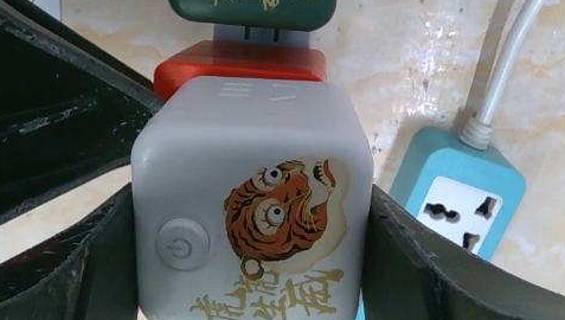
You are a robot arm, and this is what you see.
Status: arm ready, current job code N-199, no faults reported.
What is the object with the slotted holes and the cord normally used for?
Plugging in electrical devices
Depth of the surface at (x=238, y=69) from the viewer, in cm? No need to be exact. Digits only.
16
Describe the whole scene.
A white, rounded block with a tiger picture and a power symbol fills the middle of the view, between dark gripper parts. Behind it are a red item and a dark green item, and to the right is a teal and white power outlet with a white cord. Everything is over a pale, marbled surface.
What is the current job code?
N-199
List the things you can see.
A white block with a tiger picture, a red item, a dark green item, a teal and white power outlet with a cord, and black gripper parts.
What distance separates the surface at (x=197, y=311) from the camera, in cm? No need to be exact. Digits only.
13
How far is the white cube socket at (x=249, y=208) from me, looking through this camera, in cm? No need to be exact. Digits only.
12
